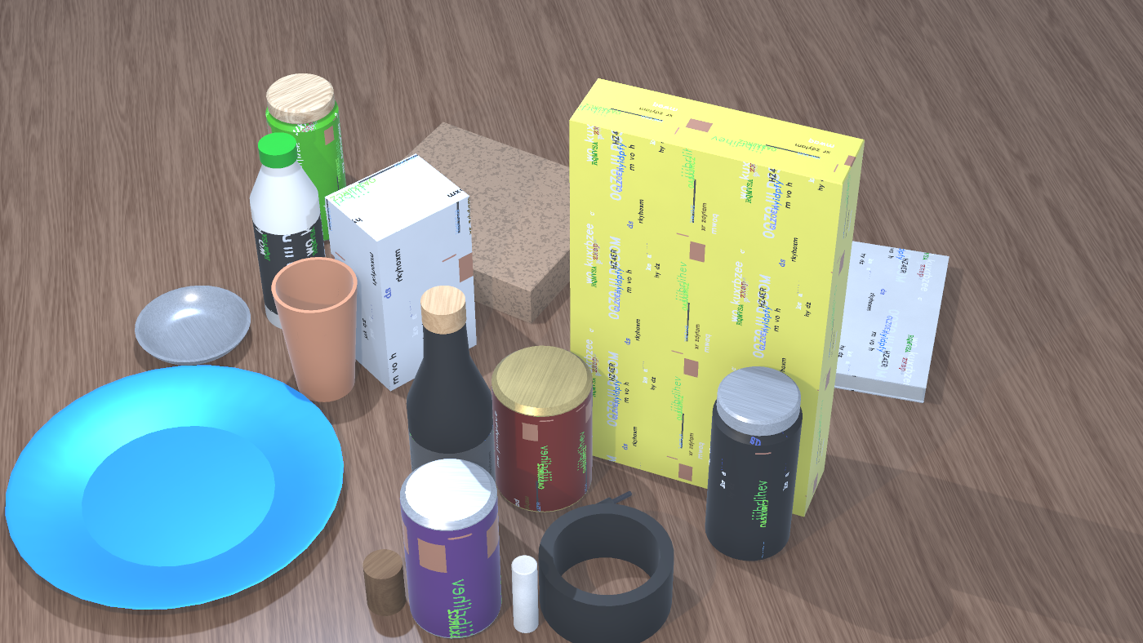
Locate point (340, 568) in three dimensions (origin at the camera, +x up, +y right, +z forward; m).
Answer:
(-0.181, -0.169, 1.414)

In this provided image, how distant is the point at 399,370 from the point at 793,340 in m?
0.357

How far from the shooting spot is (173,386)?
1536 mm

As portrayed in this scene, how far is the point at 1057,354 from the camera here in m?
1.583

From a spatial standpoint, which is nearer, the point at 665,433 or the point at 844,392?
the point at 665,433

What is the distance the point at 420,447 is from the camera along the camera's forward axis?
4.420 feet

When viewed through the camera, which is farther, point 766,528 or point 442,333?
point 766,528

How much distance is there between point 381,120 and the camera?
1828mm

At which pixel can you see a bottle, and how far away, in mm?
(283,214), 1525 mm

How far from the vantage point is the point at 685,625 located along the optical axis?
1.374 m

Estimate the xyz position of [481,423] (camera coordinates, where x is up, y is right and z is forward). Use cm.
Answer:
(-7.1, -6.3, 133.6)

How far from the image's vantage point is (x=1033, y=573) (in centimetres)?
140.9

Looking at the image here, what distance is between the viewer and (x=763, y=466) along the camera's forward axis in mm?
1344

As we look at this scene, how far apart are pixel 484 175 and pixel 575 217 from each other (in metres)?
0.371

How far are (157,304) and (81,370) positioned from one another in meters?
0.084

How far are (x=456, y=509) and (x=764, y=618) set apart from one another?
247mm

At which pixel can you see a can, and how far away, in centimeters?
(451, 547), 129.6 centimeters

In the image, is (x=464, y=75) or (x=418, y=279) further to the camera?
(x=464, y=75)

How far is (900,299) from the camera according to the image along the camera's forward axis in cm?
160.9
